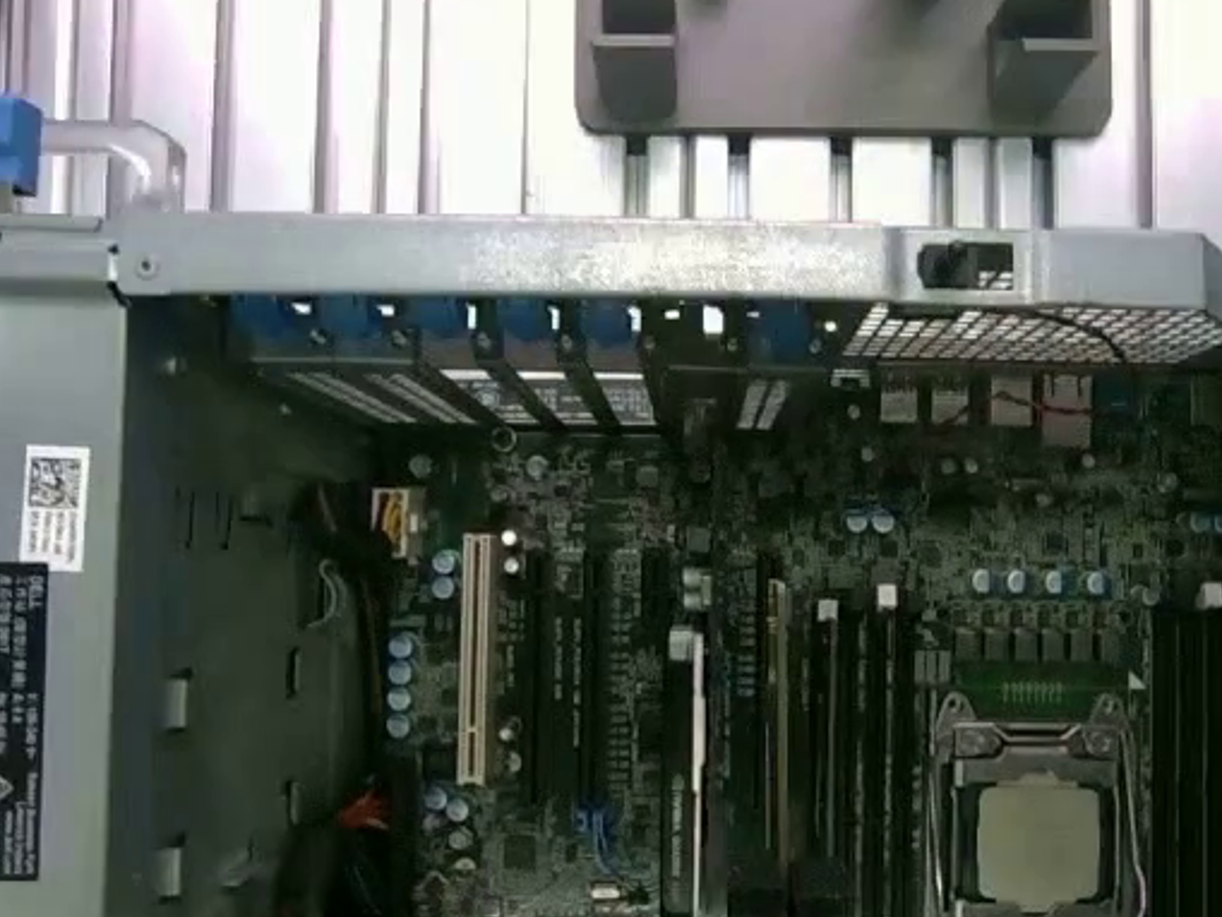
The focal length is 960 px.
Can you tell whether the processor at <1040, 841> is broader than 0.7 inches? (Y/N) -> Y
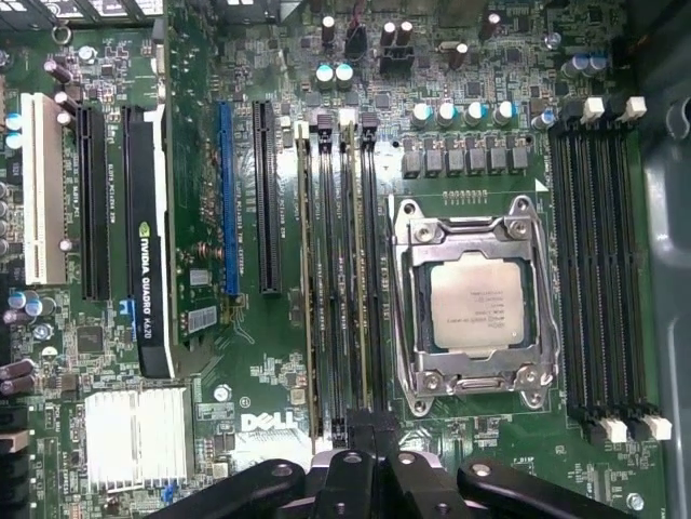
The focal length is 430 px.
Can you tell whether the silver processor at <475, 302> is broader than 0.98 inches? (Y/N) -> Y
